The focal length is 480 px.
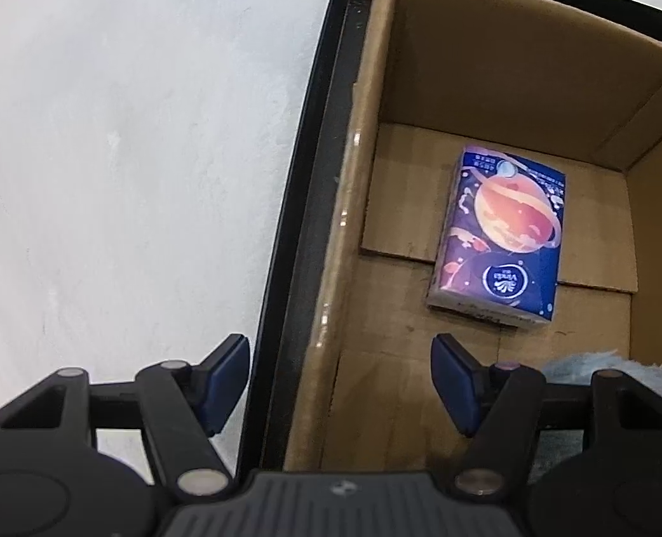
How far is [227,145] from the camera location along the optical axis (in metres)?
0.235

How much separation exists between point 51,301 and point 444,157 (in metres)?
0.212

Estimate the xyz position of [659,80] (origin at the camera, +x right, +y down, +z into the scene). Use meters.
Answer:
(0.136, -0.075, 0.149)

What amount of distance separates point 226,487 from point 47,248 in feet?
0.708

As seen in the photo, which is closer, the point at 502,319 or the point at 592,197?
the point at 502,319

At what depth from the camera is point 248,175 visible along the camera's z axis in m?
0.230

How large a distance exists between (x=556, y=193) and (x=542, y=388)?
0.128 m

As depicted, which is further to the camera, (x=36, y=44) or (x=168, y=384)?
(x=36, y=44)

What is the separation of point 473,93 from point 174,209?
15.3 centimetres

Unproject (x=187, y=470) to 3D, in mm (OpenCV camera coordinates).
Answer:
(-22, 31, 65)

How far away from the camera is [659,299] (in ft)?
0.578

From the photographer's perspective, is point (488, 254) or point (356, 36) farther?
point (356, 36)

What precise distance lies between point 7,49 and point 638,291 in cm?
44.6

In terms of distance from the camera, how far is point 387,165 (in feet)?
0.707

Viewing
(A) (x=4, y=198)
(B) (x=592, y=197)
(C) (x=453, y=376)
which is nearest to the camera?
(C) (x=453, y=376)

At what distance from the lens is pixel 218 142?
0.236m

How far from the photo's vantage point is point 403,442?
0.188 meters

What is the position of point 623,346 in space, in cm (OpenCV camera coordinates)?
(14.1, 4.1, 19.5)

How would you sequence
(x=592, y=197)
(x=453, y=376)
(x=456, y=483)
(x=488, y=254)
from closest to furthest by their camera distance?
1. (x=456, y=483)
2. (x=453, y=376)
3. (x=488, y=254)
4. (x=592, y=197)

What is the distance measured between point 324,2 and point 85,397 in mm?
268

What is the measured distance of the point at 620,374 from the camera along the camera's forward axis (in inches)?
3.51

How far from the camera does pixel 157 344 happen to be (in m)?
0.206

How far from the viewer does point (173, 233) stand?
0.222 meters
